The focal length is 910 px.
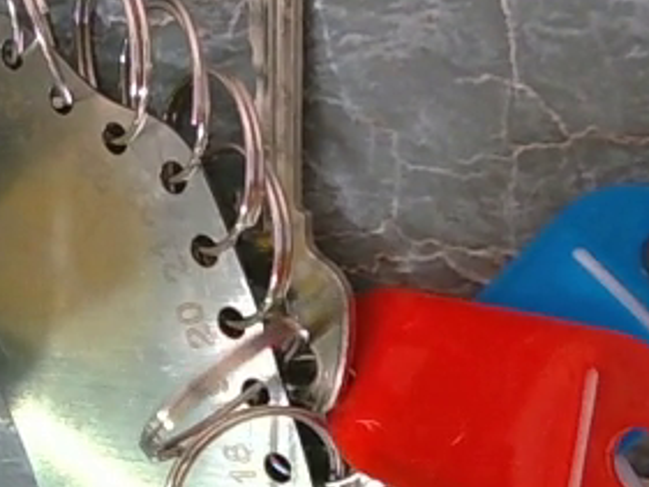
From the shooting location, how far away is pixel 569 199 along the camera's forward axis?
0.097 meters

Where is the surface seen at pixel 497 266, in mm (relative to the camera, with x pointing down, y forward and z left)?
(3, 103, -20)

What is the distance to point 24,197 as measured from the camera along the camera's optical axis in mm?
124

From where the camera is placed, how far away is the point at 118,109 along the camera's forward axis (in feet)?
0.376

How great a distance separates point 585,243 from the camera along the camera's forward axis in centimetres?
9.4

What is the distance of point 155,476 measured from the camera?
128mm

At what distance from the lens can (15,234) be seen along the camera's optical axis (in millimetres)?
127

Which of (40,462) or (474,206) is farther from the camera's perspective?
(40,462)

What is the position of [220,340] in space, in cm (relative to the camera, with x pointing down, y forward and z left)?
(1.2, 11.5, 1.3)

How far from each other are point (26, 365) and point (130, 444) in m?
0.021

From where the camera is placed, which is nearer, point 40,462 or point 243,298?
point 243,298

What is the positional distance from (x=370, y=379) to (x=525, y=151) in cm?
3.1

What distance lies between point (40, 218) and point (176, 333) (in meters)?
0.026

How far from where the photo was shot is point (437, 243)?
0.346 feet

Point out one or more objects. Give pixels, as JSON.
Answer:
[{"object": "keyring", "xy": [35, 248]}]

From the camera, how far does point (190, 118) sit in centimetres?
11.4

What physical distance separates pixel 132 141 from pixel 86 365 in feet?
0.111

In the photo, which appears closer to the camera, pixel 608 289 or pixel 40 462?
pixel 608 289
